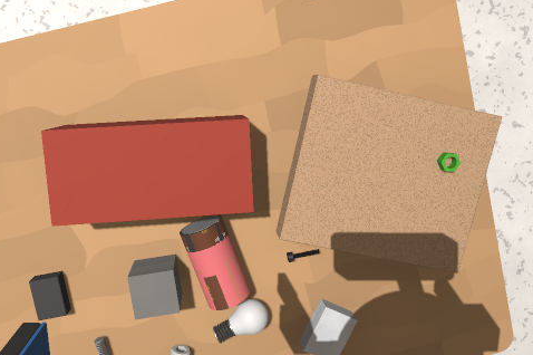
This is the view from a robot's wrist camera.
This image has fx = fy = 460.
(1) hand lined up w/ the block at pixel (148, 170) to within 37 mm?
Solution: nope
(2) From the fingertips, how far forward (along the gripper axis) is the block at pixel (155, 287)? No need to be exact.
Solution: 210 mm
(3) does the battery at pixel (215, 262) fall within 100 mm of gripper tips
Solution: nope
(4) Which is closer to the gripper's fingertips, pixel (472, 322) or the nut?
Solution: the nut
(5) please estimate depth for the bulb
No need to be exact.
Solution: 339 mm
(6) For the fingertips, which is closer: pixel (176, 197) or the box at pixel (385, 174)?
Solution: pixel (176, 197)
